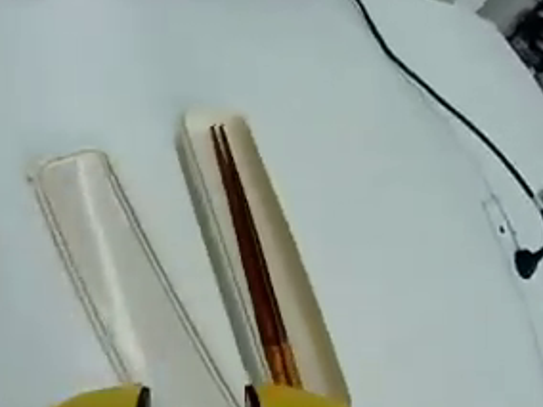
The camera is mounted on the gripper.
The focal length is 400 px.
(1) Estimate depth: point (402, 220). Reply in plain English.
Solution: It's about 36.8 centimeters away.
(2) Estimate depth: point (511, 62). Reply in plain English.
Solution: It's about 81.4 centimeters away.
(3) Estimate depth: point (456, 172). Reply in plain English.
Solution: It's about 44.8 centimeters away.
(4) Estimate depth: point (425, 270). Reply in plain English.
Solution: It's about 35.1 centimeters away.
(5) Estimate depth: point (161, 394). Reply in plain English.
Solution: It's about 21.5 centimeters away.
